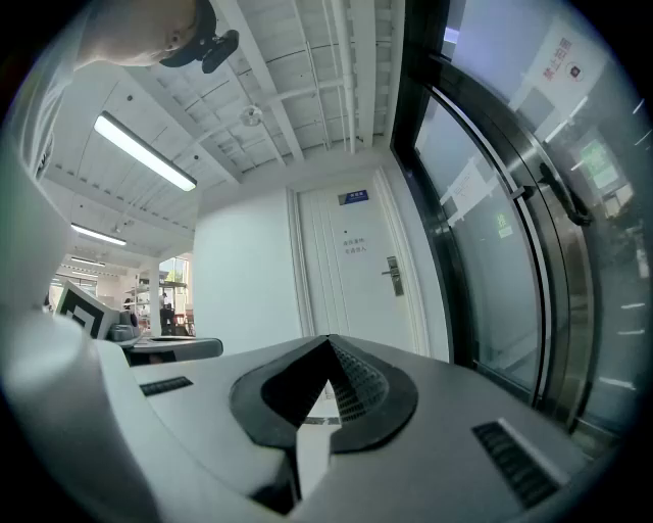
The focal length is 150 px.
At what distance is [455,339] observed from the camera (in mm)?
972

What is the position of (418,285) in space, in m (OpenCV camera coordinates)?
(0.751, 0.209, 1.153)

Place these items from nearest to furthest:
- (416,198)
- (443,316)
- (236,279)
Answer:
(443,316), (416,198), (236,279)

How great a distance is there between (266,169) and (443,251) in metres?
2.046

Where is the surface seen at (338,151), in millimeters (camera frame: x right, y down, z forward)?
(121, -1214, 1520)

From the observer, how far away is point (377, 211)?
1.361 metres

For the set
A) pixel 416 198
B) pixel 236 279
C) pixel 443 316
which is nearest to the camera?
pixel 443 316

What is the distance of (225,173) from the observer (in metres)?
1.469

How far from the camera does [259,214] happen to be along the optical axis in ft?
4.993

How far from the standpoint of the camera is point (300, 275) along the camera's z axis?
1344 mm

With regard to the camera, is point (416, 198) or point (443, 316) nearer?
point (443, 316)

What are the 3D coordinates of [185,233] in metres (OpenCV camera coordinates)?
(-2.534, -0.476, 2.153)

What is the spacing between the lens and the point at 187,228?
2102 millimetres

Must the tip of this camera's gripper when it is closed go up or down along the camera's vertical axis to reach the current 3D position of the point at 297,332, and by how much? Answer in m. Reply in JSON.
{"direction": "down", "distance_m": 0.574}

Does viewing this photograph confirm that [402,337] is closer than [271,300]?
Yes

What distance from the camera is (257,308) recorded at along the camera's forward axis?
1.348 m

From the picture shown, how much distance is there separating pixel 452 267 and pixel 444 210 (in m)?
0.466

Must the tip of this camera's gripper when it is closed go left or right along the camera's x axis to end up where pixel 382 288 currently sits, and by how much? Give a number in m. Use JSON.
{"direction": "right", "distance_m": 0.467}

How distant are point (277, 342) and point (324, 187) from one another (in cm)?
156.8

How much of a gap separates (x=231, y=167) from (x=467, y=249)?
2.467m

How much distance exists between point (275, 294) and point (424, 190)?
1.670m

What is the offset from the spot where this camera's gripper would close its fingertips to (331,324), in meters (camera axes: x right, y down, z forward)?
(0.039, 0.497, 1.158)

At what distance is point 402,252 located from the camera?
4.011 ft

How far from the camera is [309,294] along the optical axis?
52.67 inches

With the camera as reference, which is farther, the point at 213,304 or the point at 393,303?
the point at 213,304

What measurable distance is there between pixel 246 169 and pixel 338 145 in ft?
3.850

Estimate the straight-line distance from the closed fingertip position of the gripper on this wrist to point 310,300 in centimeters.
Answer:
126.6
